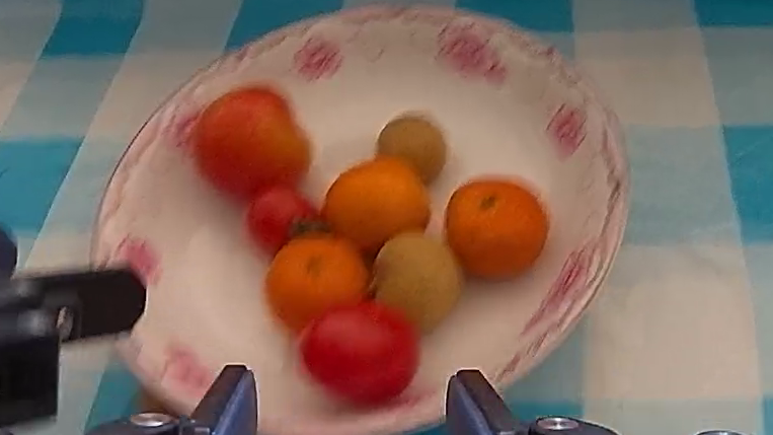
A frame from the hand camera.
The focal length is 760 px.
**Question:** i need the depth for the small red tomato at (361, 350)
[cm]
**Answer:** 20.3 cm.

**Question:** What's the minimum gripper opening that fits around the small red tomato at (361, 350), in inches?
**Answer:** 1.3 in.

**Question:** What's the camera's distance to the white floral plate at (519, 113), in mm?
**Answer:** 274 mm.

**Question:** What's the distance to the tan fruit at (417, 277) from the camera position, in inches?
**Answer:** 8.8 in.

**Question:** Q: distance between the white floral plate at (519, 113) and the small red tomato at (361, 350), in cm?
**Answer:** 11.9 cm.

